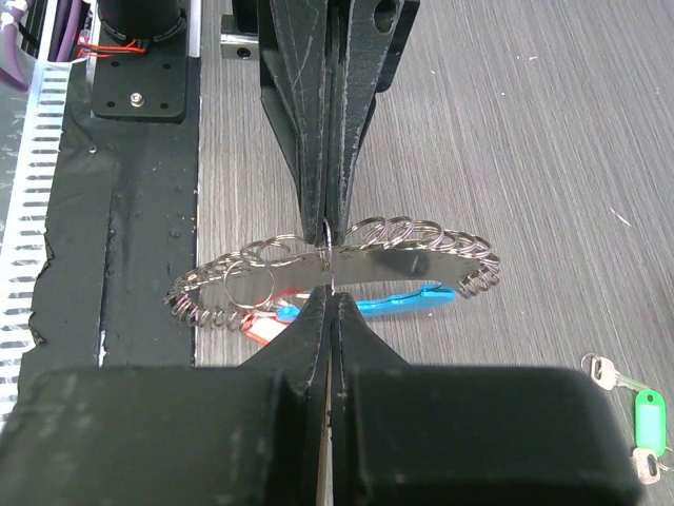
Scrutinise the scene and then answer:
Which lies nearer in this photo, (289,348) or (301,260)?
(289,348)

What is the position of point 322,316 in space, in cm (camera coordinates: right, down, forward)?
(-0.4, 1.8, 11.5)

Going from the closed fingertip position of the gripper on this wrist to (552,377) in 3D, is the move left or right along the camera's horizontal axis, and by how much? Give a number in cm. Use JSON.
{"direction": "right", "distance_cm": 2.1}

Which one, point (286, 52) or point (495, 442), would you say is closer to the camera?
point (495, 442)

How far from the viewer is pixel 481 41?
1.389ft

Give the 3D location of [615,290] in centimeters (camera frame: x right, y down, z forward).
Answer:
(23.6, 3.2, 34.8)

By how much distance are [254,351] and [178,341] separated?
0.168 ft

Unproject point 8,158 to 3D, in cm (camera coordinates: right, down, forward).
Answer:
(-24.2, -6.9, 30.0)

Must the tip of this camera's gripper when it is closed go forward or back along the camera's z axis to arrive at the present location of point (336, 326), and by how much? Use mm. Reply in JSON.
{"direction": "back", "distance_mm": 42}

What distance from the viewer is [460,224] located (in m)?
0.346

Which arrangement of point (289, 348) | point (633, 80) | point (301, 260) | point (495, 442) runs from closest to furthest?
point (495, 442)
point (289, 348)
point (301, 260)
point (633, 80)

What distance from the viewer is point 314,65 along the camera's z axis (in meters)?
0.133

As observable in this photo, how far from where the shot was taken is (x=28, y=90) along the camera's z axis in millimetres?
321

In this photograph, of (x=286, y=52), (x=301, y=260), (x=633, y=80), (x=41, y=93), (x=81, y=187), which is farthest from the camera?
(x=633, y=80)

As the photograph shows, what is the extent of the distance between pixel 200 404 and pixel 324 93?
123mm

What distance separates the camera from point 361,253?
0.536ft

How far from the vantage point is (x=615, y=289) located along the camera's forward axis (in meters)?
0.349

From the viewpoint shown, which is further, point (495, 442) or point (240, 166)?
point (240, 166)

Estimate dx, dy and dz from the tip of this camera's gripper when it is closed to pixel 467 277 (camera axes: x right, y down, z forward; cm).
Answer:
(5.9, -0.7, 3.2)

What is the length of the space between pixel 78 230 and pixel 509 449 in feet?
1.074

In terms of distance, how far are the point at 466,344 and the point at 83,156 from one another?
0.321 metres

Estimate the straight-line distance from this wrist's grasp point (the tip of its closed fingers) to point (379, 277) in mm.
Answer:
36

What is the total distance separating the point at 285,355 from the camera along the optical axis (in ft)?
0.285

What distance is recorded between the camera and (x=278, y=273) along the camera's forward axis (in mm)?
180

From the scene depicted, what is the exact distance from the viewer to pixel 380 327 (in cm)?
30.4

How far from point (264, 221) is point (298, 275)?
5.78 inches

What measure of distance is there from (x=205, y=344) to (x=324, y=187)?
17.9cm
